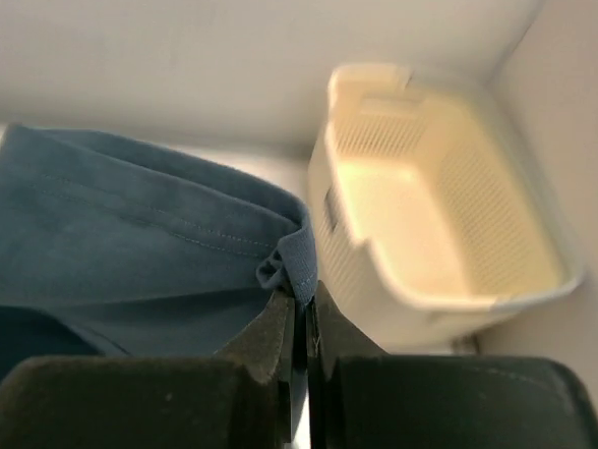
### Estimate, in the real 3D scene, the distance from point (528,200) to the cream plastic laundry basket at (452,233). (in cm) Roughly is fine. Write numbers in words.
seventeen centimetres

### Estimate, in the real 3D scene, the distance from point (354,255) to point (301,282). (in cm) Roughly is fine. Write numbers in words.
thirty-four centimetres

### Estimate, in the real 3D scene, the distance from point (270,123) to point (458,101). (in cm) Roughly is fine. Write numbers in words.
thirty-two centimetres

